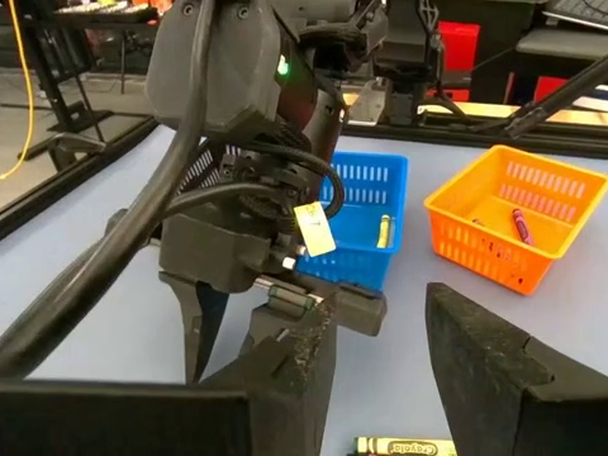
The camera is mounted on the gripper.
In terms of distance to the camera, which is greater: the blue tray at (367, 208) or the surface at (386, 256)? The blue tray at (367, 208).
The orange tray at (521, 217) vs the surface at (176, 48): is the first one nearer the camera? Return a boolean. False
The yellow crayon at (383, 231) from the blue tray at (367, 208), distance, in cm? 4.6 centimeters.
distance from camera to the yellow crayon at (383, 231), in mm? 395 millimeters.
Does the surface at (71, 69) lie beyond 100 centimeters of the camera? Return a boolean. True
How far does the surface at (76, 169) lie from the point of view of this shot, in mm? 515 millimeters.
